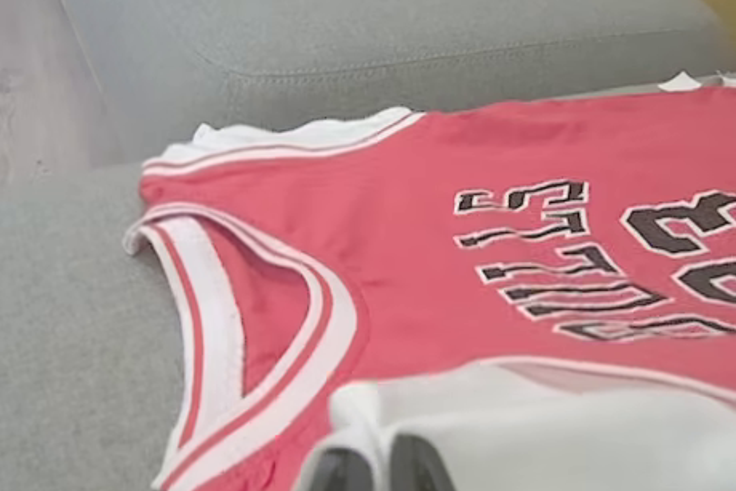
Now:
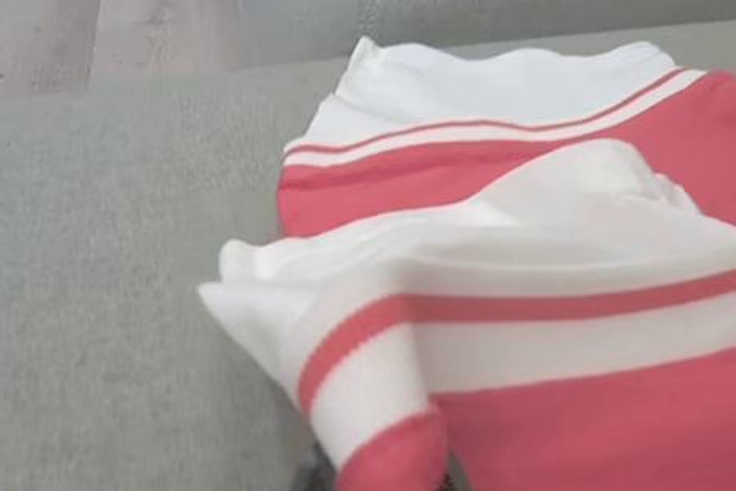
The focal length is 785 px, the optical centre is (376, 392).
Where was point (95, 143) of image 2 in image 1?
[32, 241]
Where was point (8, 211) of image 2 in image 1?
out of view
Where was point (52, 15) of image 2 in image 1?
out of view
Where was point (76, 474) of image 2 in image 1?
out of view
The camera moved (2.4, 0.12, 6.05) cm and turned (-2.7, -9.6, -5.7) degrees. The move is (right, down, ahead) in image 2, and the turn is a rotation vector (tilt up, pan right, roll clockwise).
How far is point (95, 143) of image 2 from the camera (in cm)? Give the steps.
Match in image 1: (32, 241)
Lens distortion: small
Corrected for the turn = (32, 241) rotated by (2.7, 9.6, 5.7) degrees = (194, 186)
Shift in x = 194 − 95 = 99 px
Pixels from centre = 194 − 376 = -182 px
Depth = (focal length × move right − pixels from centre × move ahead) / shift = (785 × 2.4 − (-182) × 6.05) / 99 = (1884 − (-1101.1)) / 99 = 2985.1 / 99 = 30.2 cm
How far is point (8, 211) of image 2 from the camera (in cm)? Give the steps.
Match in image 1: out of view, so can't triangulate
Estimated depth ≈ 26.2 cm
